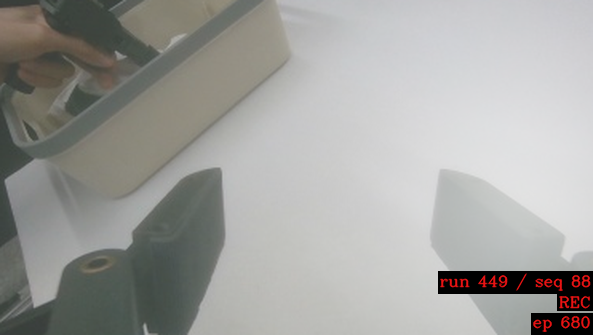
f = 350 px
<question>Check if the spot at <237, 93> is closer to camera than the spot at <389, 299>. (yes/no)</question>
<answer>no</answer>
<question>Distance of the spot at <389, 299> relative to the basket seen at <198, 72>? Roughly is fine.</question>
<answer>0.24 m</answer>
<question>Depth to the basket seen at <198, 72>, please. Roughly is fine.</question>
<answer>0.31 m</answer>
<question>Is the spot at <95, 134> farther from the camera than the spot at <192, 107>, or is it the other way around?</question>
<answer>the spot at <192, 107></answer>
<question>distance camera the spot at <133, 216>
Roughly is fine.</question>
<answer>0.30 m</answer>
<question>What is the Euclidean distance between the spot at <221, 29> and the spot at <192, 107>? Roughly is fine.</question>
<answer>0.07 m</answer>
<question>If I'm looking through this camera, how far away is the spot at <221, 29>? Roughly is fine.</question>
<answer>0.30 m</answer>
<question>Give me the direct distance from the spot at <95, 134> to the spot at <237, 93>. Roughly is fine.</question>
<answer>0.13 m</answer>
